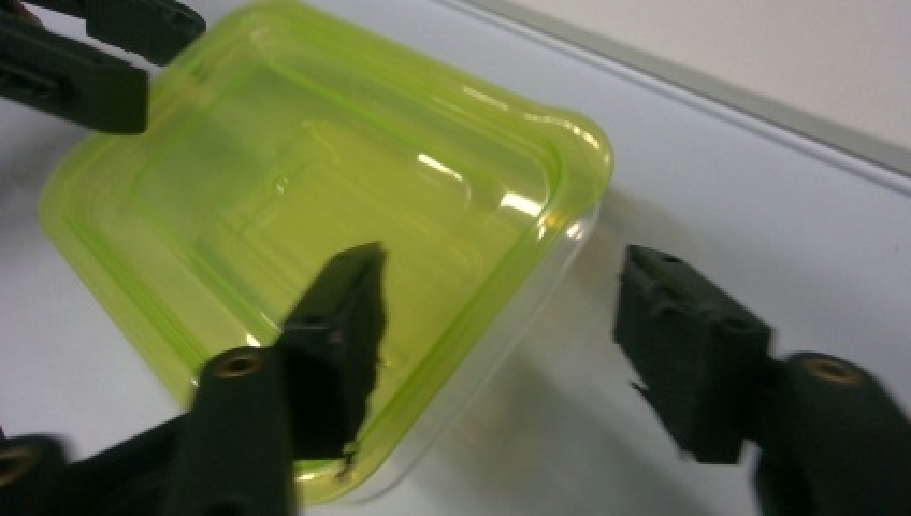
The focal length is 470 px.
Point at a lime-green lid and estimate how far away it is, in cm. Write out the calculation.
Pixel: (323, 145)
Opposite edges: (164, 381), (435, 61)
Apparent size = √((435 - 164)² + (381 - 61)²) = 419 px
Real size ≈ 16.0 cm
Depth = focal length · real size / apparent size = 470 · 16.0 / 419 = 17.9 cm
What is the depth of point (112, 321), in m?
0.183
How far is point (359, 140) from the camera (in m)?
0.192
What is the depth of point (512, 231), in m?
0.160
